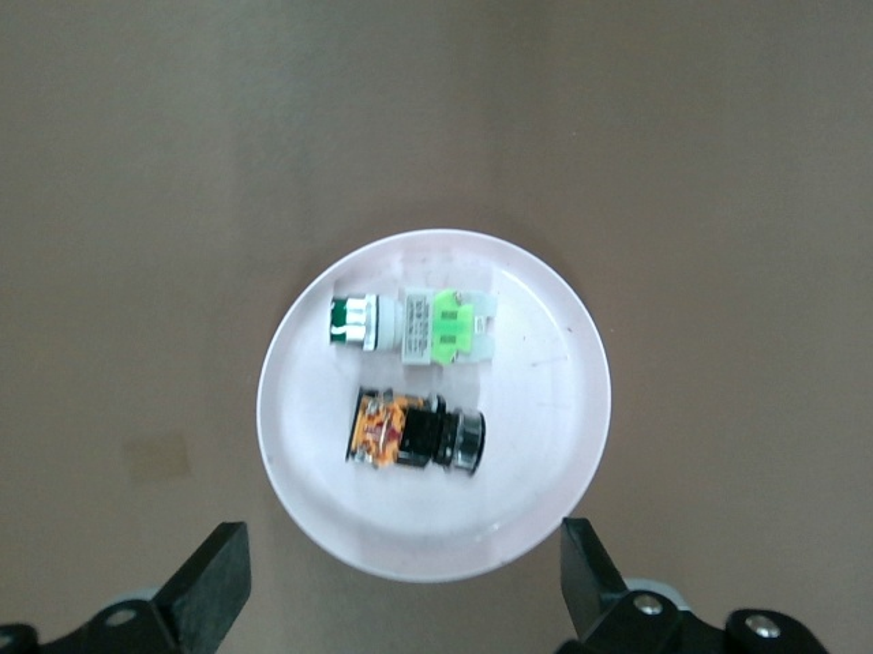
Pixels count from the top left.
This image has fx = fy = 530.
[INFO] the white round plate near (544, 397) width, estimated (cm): 18.7
